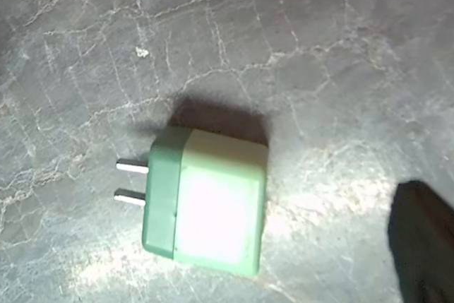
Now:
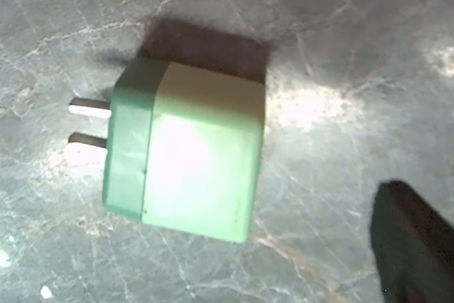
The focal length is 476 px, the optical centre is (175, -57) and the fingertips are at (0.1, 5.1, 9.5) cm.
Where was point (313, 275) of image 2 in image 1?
out of view
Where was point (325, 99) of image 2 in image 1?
[316, 158]
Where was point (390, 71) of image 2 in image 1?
[364, 134]
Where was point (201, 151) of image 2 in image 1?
[219, 197]
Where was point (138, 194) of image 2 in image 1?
[170, 234]
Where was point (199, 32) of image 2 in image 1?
[215, 105]
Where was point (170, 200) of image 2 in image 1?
[195, 239]
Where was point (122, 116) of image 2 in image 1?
[157, 170]
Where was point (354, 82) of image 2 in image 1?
[338, 143]
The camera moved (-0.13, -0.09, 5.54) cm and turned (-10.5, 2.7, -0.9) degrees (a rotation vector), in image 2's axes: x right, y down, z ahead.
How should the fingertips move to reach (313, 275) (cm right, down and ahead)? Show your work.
In image 1: out of view, so can't triangulate
Estimated depth ≈ 16.2 cm
Right of the camera ≈ 4.7 cm
Down from the camera ≈ 10.6 cm
Offset = (right, down, depth) - fingertips = (4.7, 10.6, 16.2) - (0.1, 5.1, 9.5) = (4.6, 5.5, 6.7) cm
Would closing now pinch that exact spot? no
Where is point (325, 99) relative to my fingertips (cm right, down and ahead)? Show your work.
In image 1: (316, 158)
Lens distortion: small
Corrected for the turn = (316, 158) rotated by (10.5, -2.7, 0.9) degrees = (282, 60)
Disparity in x = 282 - 325 = -43 px
Pixels from centre = 282 - 175 = 107 px
Depth = (focal length · move right - pixels from centre · move ahead) / disparity = (476 · (-0.13) - 107 · 5.54) / (-43) = (-61.88 - 592.78) / (-43) = -654.66 / (-43) = 15.2 cm
Right of the camera ≈ 4.8 cm
Down from the camera ≈ 4.6 cm
Offset = (right, down, depth) - fingertips = (4.8, 4.6, 15.2) - (0.1, 5.1, 9.5) = (4.7, -0.5, 5.7) cm
Would closing now pinch that exact spot? no
